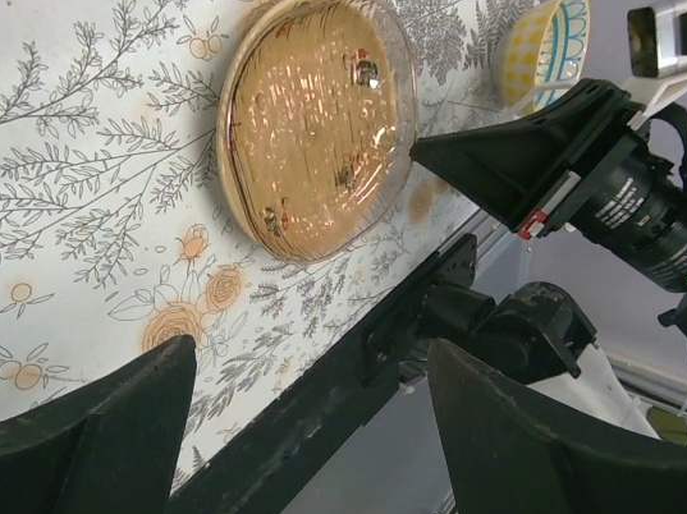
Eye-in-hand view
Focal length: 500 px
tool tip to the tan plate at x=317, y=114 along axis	194 mm
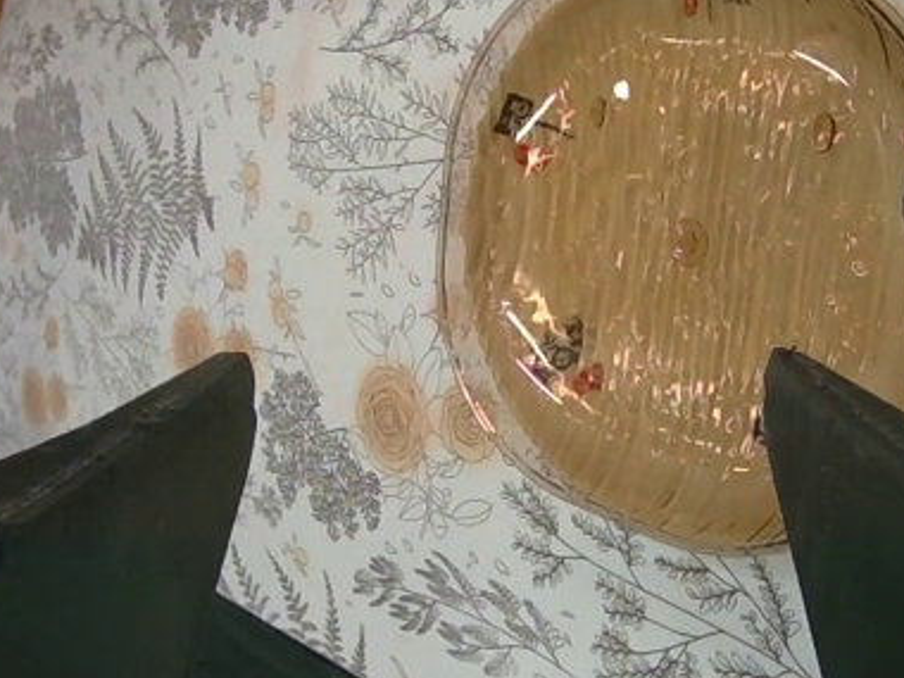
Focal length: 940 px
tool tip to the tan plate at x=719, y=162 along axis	89 mm
